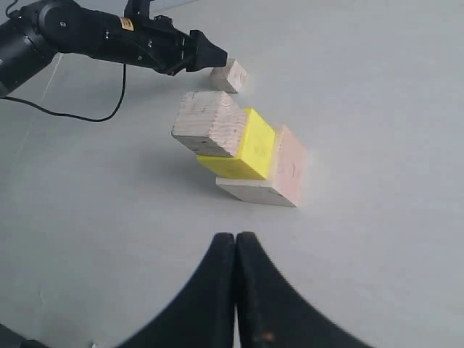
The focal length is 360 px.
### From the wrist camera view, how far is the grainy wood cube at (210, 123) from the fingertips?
8.6 inches

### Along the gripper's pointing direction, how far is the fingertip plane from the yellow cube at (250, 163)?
9.6 inches

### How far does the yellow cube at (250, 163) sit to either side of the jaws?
right: 0.8 inches

